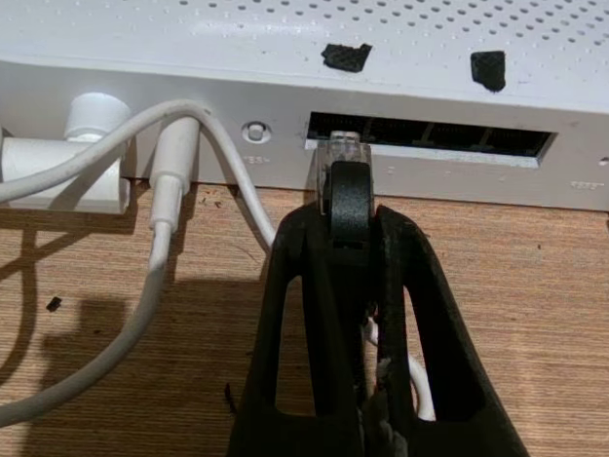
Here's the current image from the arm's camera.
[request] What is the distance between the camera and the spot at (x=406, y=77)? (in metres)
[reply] 0.135 m from the camera.
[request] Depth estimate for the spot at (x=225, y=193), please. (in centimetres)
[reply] It's about 15.5 cm away.
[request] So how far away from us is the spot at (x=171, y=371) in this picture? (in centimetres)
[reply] Roughly 12.7 cm.
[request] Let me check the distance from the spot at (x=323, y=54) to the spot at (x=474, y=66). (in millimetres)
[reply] It's about 32 mm.
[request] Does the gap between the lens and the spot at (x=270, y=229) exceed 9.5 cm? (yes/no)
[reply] yes
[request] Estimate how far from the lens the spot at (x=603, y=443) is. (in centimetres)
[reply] That's 12.9 cm.
